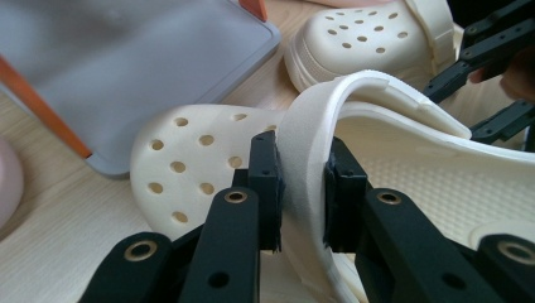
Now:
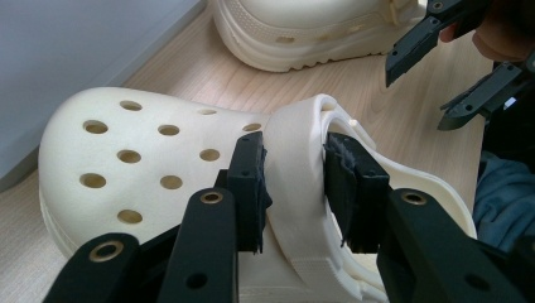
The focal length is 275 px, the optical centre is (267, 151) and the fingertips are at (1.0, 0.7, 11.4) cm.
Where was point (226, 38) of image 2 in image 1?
[294, 78]
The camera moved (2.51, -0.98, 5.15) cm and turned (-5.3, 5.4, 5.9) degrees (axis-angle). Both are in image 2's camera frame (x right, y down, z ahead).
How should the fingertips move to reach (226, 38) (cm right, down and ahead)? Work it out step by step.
Match in image 1: (294, 78)
Lens distortion: small
Without the rotation = (294, 78) rotated by (5.3, -5.4, -5.9) degrees = (259, 49)
Shift in x = 259 - 226 = 33 px
Pixels from centre = 259 - 267 = -8 px
Depth = (focal length * move right - pixels from centre * move ahead) / shift = (275 * 2.51 - (-8) * 5.15) / 33 = (690.25 - (-41.2)) / 33 = 731.45 / 33 = 22.2 cm
Right of the camera = (x - centre x) * depth / focal length = (226 - 267) * 22.2 / 275 = -3.3 cm
Down from the camera = (y - centre y) * depth / focal length = (38 - 151) * 22.2 / 275 = -9.1 cm
From the fingertips = (right, down, depth) - fingertips = (-3.3, -9.1, 22.2) - (1.0, 0.7, 11.4) = (-4.3, -9.8, 10.8) cm
Would closing now pinch that exact spot? no
